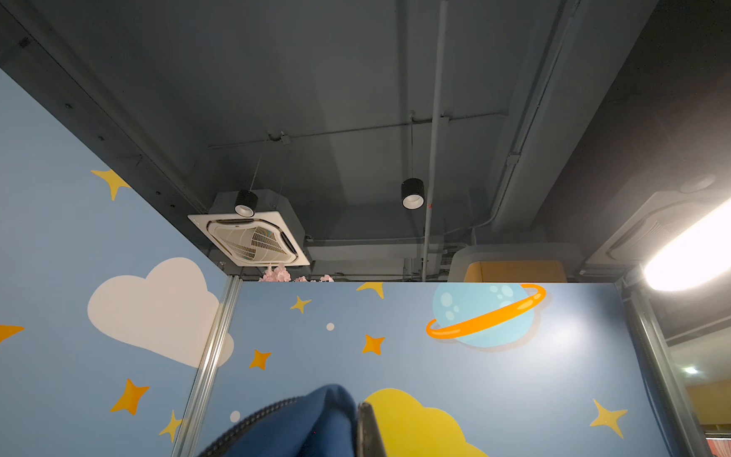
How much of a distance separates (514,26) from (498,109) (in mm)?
563

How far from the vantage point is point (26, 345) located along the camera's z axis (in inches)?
13.93

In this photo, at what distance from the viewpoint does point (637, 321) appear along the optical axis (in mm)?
623

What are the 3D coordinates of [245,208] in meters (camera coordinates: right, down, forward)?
(-0.992, -0.141, 2.264)

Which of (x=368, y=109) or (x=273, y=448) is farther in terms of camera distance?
(x=368, y=109)

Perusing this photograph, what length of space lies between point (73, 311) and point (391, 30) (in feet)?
6.836

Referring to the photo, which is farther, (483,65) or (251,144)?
(251,144)

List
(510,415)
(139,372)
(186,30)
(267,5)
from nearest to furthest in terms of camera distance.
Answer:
(139,372), (510,415), (267,5), (186,30)

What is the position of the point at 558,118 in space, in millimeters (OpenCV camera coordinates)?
(1194, -627, 1896)

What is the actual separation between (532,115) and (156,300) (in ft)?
7.503

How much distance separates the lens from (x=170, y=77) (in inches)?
88.64

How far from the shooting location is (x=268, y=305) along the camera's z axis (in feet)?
2.545

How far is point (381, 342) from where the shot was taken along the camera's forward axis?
684 millimetres

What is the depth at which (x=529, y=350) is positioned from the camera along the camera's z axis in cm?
63.7

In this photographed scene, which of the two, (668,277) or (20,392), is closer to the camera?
(20,392)

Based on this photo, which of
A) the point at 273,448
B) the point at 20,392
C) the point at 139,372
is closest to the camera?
the point at 273,448

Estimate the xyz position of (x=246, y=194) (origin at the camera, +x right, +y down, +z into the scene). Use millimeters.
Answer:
(-990, -244, 2292)

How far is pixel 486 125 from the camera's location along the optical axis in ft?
8.145

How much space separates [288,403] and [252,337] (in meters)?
0.742

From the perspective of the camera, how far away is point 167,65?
2.179 m

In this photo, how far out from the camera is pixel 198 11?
188.5cm

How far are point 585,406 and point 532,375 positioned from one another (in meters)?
0.102

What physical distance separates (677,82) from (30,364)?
10.498ft
